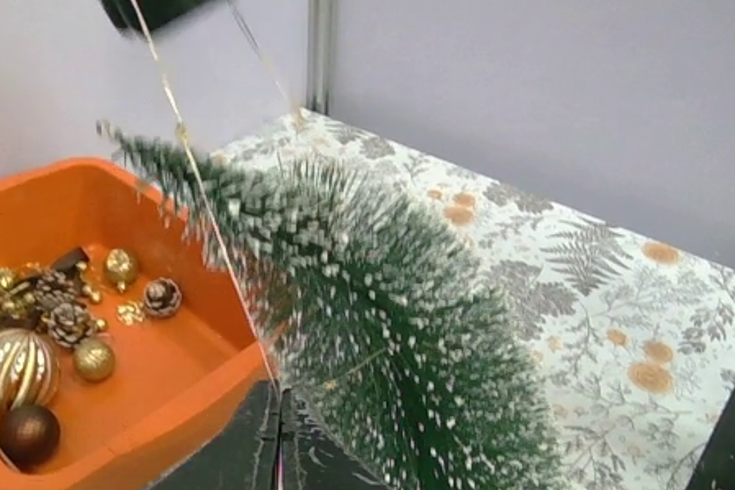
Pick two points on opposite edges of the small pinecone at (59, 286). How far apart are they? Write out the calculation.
Actual span ≈ 4.2 cm
Opposite edges: (34, 296), (74, 281)
Apparent span = √((74 - 34)² + (296 - 281)²) = 43 px
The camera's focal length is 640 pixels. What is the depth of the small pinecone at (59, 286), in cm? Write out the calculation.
Distance = focal length × actual span / apparent span = 640 × 4.2 / 43 = 62.5 cm
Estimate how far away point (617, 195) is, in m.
0.803
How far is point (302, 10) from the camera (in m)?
0.946
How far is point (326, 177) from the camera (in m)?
0.179
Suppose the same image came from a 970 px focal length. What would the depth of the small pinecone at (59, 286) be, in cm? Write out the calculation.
Distance = focal length × actual span / apparent span = 970 × 4.2 / 43 = 94.7 cm
